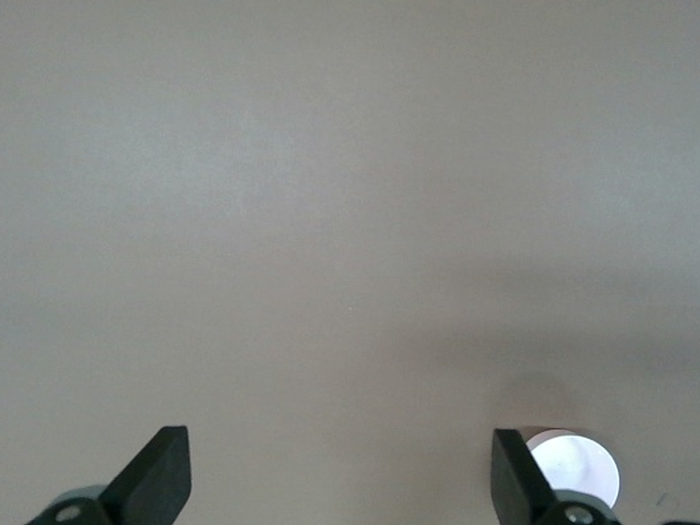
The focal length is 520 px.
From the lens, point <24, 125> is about 0.620 m away.
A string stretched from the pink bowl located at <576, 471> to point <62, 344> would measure 0.643 m.
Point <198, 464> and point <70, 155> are 0.405 m apart.
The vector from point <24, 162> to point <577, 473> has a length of 0.759 m.
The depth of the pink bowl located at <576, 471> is 0.601 m.
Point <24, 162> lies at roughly 0.624 m from the camera.
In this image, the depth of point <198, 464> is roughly 0.646 m.
